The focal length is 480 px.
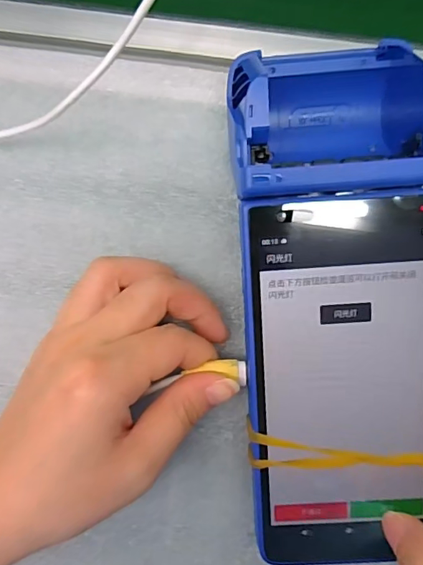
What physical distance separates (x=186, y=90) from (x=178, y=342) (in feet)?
0.41

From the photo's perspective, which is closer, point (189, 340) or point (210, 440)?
point (189, 340)

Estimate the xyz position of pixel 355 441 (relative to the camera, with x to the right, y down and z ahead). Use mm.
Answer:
(63, 70, 210)

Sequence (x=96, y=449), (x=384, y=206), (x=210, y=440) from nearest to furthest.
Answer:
1. (x=96, y=449)
2. (x=384, y=206)
3. (x=210, y=440)

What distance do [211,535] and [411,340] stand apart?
0.13 m

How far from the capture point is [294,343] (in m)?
0.20

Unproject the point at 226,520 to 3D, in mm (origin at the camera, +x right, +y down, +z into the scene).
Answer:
(7, 115, 226)

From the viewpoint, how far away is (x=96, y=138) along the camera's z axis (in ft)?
0.77

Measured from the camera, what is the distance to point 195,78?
237 mm

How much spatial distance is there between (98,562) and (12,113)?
8.87 inches

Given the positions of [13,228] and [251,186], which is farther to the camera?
[13,228]

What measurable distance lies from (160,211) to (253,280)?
0.07m

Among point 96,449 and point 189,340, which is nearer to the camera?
point 96,449

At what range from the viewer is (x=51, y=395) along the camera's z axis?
17.2cm

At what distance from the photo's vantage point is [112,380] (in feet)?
0.56

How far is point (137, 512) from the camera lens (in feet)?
0.76

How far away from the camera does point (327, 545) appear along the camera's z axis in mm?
212

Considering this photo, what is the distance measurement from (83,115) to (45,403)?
0.14m

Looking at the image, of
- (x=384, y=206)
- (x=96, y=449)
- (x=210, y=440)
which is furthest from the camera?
(x=210, y=440)

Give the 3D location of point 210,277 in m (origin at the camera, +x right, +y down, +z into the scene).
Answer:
(-0.001, -0.002, 0.231)

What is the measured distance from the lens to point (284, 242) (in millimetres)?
196

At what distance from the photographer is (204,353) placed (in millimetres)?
206

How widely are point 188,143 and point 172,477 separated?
0.535 feet
